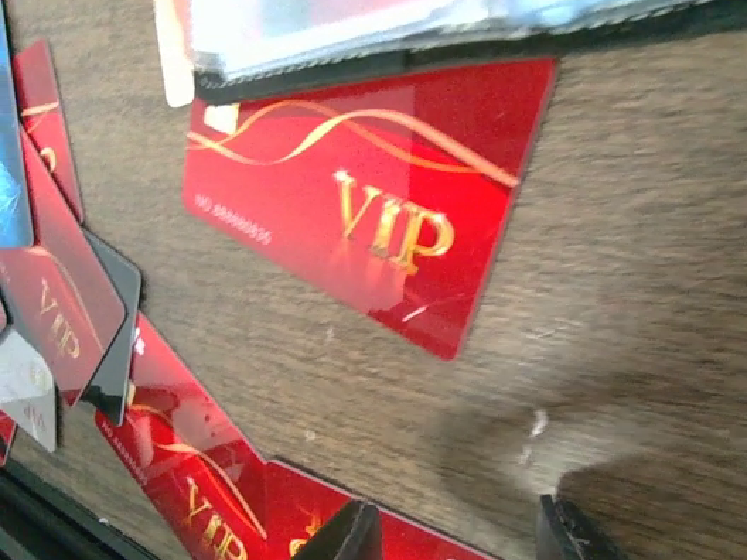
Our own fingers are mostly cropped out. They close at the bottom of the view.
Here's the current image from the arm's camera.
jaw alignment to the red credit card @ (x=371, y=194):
Left by 1.7 centimetres; up by 5.1 centimetres.
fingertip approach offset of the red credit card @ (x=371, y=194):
3.5 centimetres.
